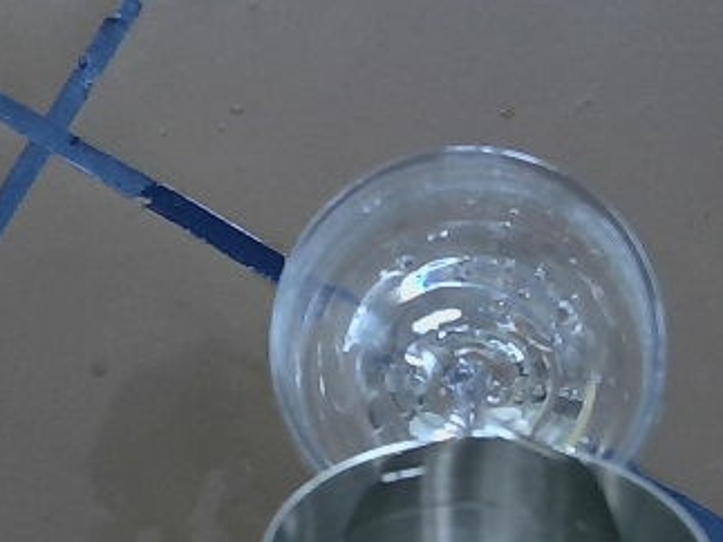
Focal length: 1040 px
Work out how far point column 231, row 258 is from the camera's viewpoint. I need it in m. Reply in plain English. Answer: Seen from the camera, point column 231, row 258 lies at a depth of 0.374 m.
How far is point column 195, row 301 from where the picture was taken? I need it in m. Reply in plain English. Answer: The scene depth at point column 195, row 301 is 0.373 m.
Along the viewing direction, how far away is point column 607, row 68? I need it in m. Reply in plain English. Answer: The camera is separated from point column 607, row 68 by 0.370 m.
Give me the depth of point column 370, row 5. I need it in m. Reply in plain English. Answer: Seen from the camera, point column 370, row 5 lies at a depth of 0.384 m.
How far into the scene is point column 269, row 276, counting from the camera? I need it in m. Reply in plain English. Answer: In this image, the depth of point column 269, row 276 is roughly 0.371 m.
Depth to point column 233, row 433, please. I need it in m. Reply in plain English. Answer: Point column 233, row 433 appears at a camera distance of 0.363 m.
